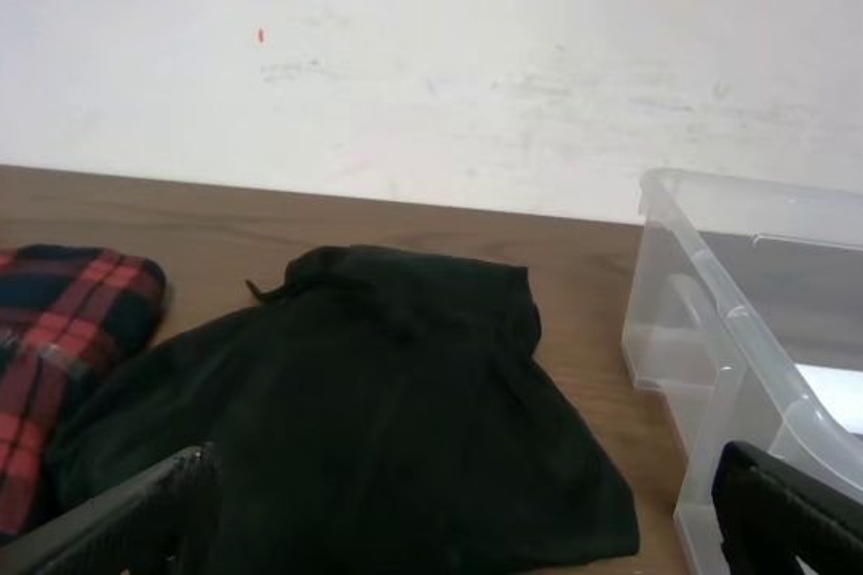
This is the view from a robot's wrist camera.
> Moving the plaid cloth at (48, 305) which way, right or left, would make it less off-centre in the picture?
A: right
B: left
A: right
> Which way does the plaid cloth at (48, 305) travel if it's shoved outward, away from the photo's middle, right or left?
A: left
B: right
A: left
